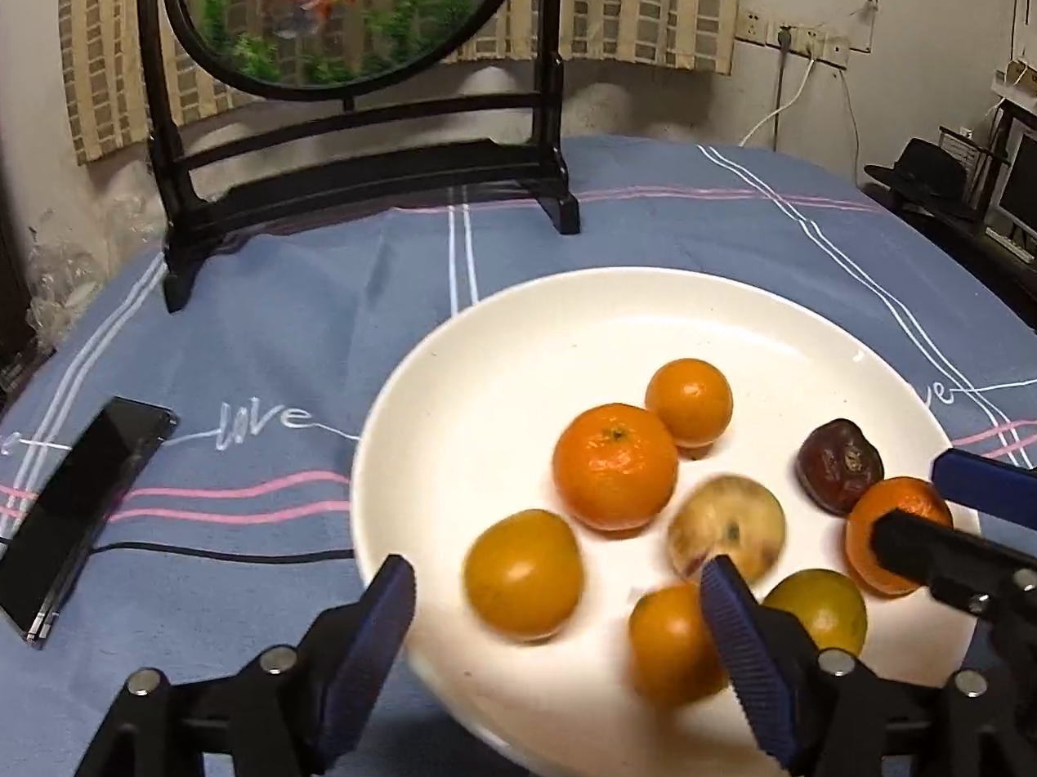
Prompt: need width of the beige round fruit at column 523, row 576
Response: 35 millimeters

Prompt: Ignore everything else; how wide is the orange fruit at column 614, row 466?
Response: 43 millimeters

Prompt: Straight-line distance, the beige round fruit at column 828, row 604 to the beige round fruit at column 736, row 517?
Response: 43 millimeters

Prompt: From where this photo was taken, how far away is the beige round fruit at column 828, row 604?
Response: 125 millimeters

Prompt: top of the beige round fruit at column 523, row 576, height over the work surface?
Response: 38 millimeters

